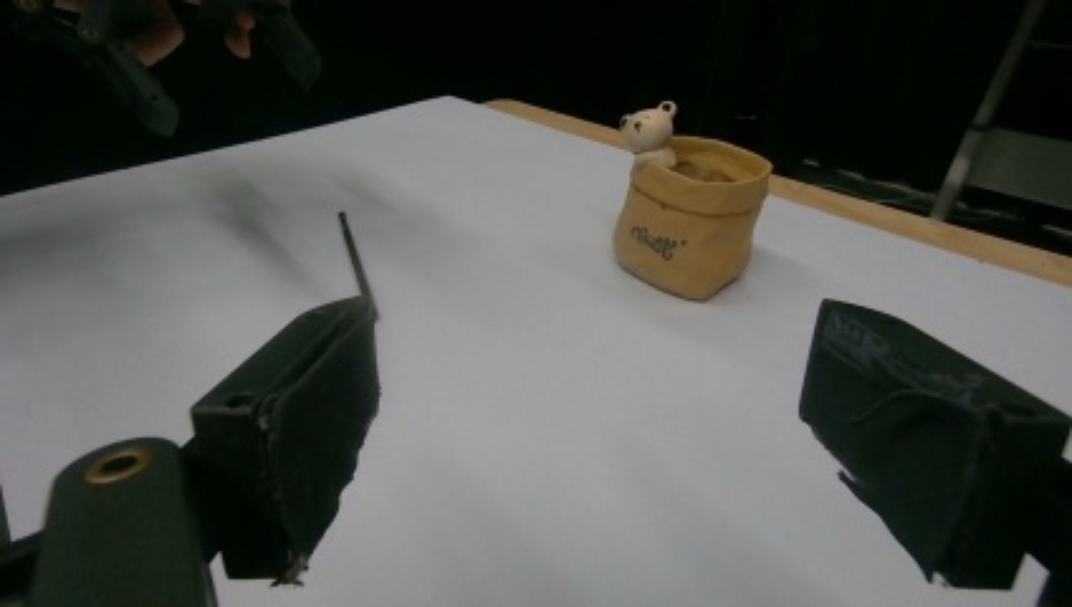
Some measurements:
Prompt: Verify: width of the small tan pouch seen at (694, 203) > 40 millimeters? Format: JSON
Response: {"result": true}

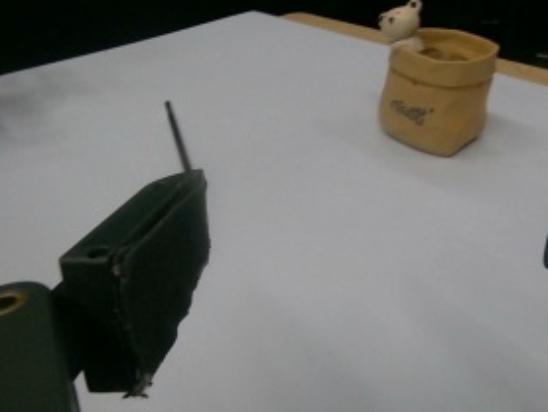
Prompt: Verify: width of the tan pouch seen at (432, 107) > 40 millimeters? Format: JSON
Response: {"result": true}

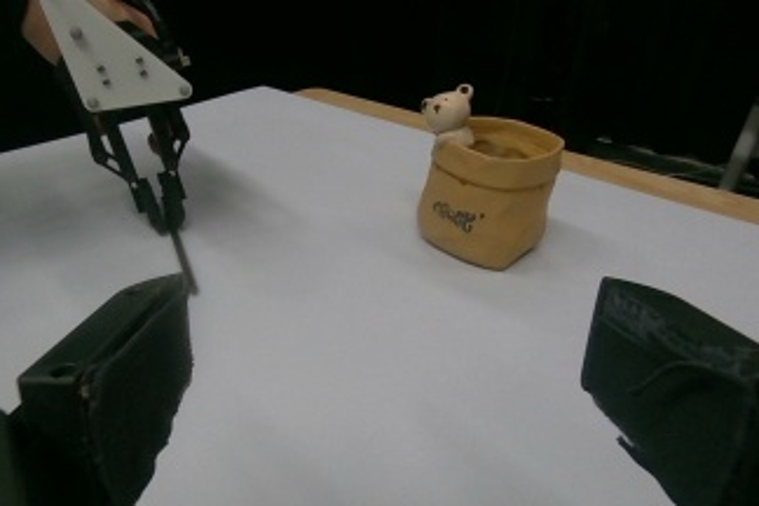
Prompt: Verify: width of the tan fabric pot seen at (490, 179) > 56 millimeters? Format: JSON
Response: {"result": true}

